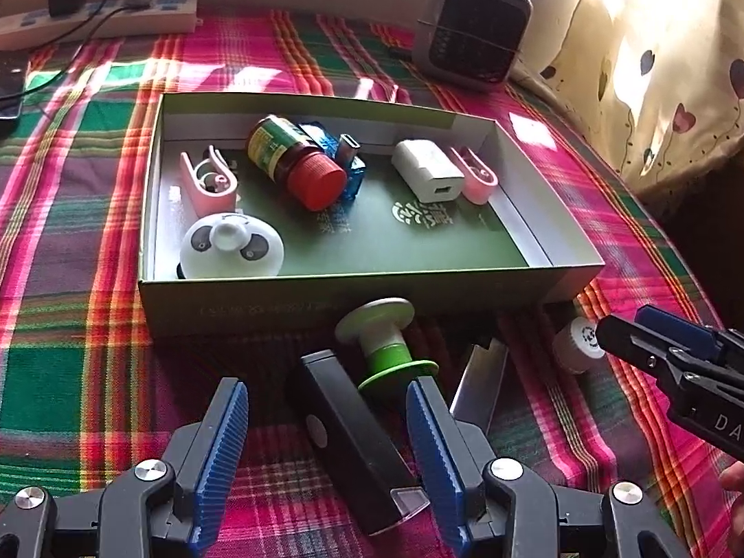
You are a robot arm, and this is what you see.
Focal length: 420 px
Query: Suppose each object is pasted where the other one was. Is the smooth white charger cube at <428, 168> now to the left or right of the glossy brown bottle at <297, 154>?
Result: Left.
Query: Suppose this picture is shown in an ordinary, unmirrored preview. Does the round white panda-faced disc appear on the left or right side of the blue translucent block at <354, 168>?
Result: Left.
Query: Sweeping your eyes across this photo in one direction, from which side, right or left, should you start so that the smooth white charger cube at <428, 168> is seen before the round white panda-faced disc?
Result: Right.
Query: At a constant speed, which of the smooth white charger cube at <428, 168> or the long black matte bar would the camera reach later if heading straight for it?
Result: The smooth white charger cube.
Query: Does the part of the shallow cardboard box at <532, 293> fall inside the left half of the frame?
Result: No.
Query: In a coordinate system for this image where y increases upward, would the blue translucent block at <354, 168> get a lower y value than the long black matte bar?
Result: No.
